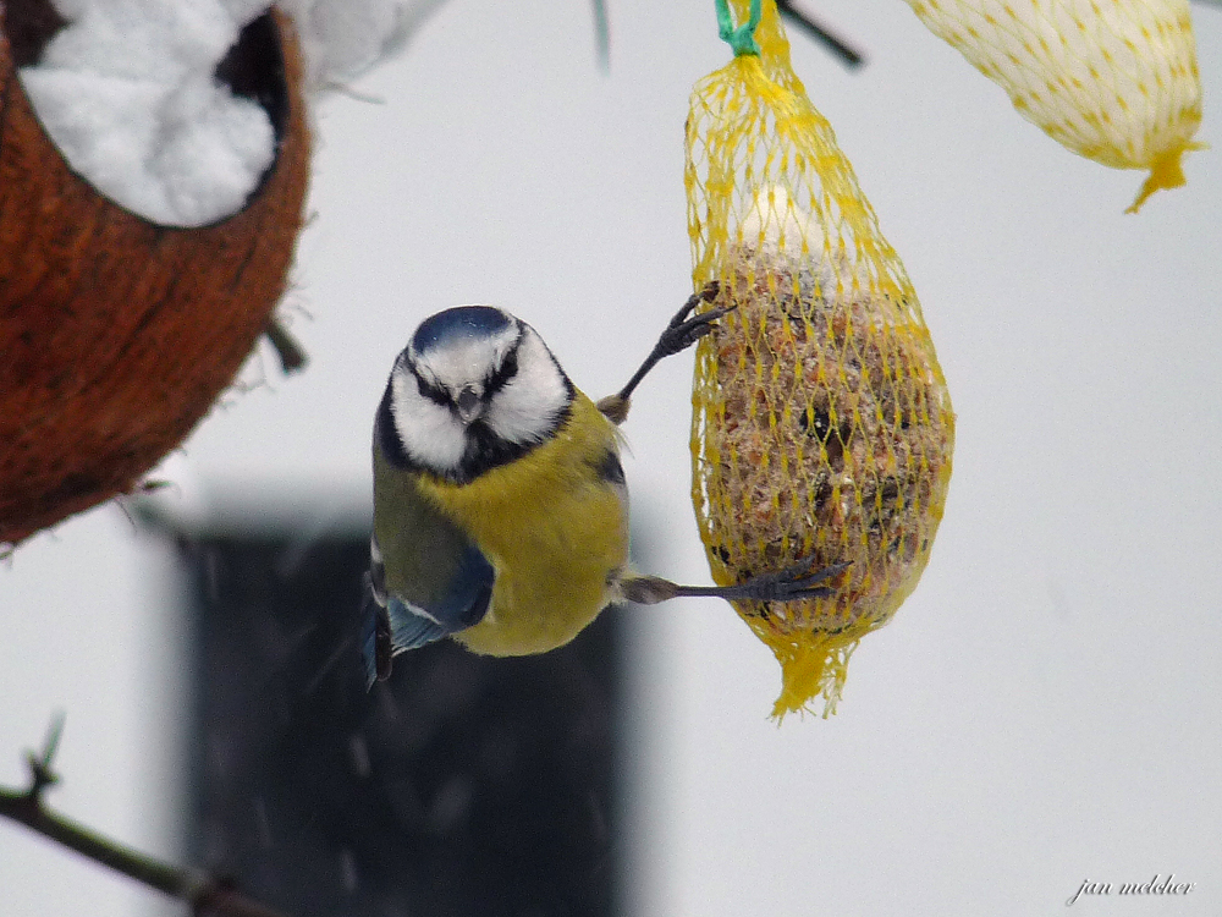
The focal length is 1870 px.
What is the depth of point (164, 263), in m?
0.30
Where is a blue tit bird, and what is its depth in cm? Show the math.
Pixel: (512, 495)
Opposite edges: (431, 316), (571, 638)
Size in the image = √((571 - 431)² + (638 - 316)²) = 351 px
True size ≈ 7.0 cm
Depth = focal length · true size / size in the image = 1870 · 7.0 / 351 = 37.3 cm
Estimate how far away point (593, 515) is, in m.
0.37
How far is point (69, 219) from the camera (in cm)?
28.5
